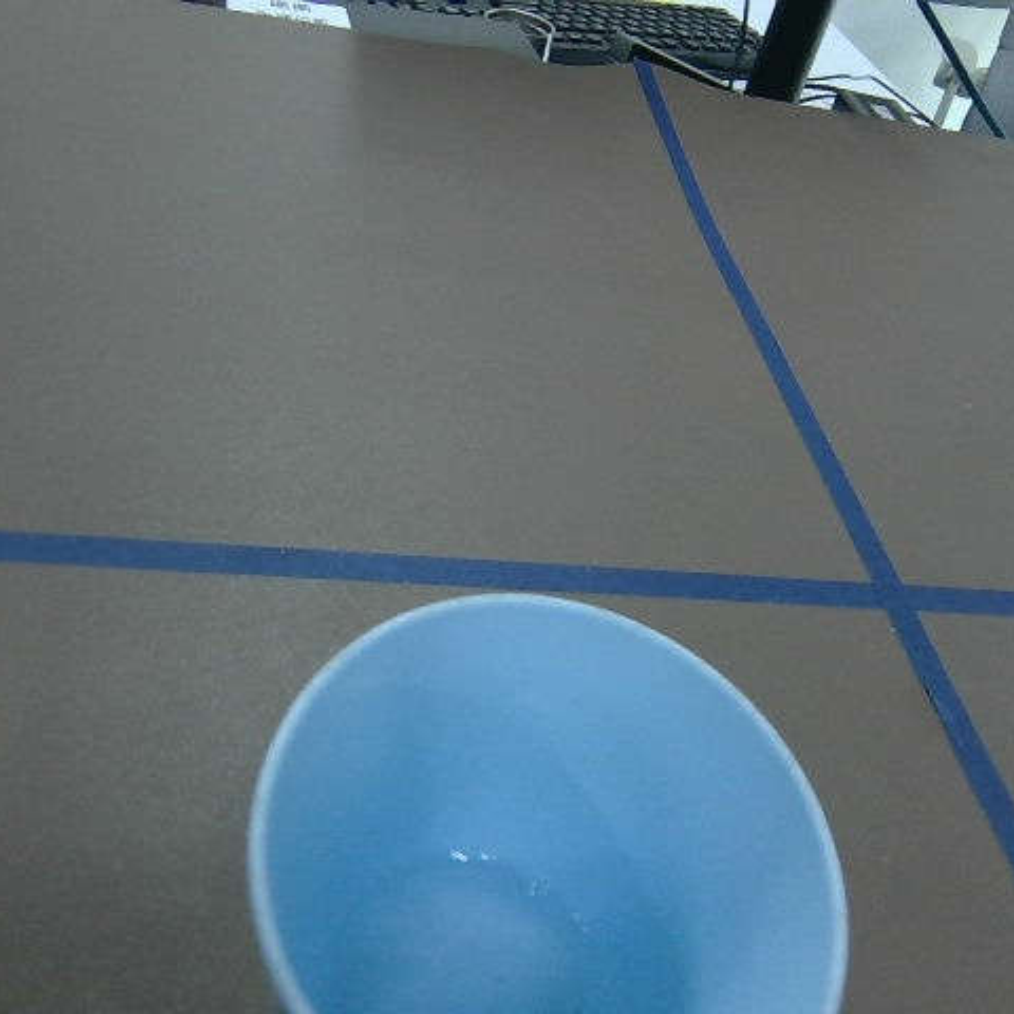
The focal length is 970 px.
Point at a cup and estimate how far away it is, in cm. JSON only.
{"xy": [520, 812], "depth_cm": 17.9}
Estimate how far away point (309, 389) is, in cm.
30.9
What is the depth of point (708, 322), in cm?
38.5
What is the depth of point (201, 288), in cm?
33.7
